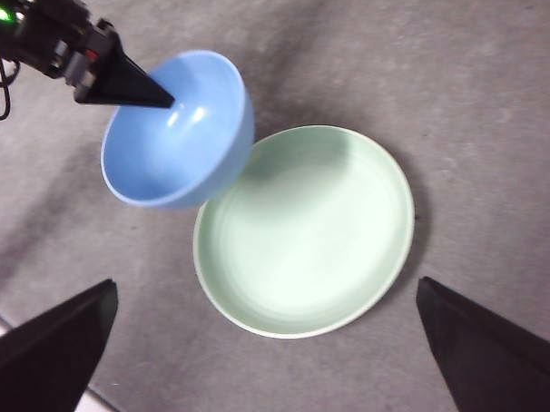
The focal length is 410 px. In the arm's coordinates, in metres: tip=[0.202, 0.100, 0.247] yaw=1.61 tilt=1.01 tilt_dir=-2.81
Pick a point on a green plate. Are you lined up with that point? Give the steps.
Green plate: pixel (302, 244)
Going straight down, the gripper lands at: (393, 389)
Offset right in the image ~ -0.060 m
Offset up in the image ~ 0.121 m
Image right, in the arm's axes = (cos(yaw), sin(yaw)) = (cos(1.61), sin(1.61)) = (-0.039, 0.999)
Image up, in the arm's axes = (-sin(yaw), cos(yaw)) = (-0.999, -0.039)
Move = offset right * image right + offset up * image up = -0.060 * (-0.039, 0.999) + 0.121 * (-0.999, -0.039) = (-0.119, -0.065) m
Goal = tip + move = (0.202, 0.100) + (-0.119, -0.065) = (0.083, 0.035) m
Length of the move = sqrt((-0.119)**2 + (-0.065)**2) = 0.136 m
Lined up (within 0.02 m)? 0.136 >= 0.02, so no
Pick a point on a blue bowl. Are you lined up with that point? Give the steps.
Blue bowl: pixel (167, 158)
Going straight down, the gripper lands at: (393, 389)
Offset right in the image ~ -0.168 m
Offset up in the image ~ 0.201 m
Image right, in the arm's axes = (cos(yaw), sin(yaw)) = (cos(1.61), sin(1.61)) = (-0.039, 0.999)
Image up, in the arm's axes = (-sin(yaw), cos(yaw)) = (-0.999, -0.039)
Move = offset right * image right + offset up * image up = -0.168 * (-0.039, 0.999) + 0.201 * (-0.999, -0.039) = (-0.194, -0.176) m
Goal = tip + move = (0.202, 0.100) + (-0.194, -0.176) = (0.008, -0.076) m
Length of the move = sqrt((-0.194)**2 + (-0.176)**2) = 0.262 m
Lined up (within 0.02 m)? 0.262 >= 0.02, so no
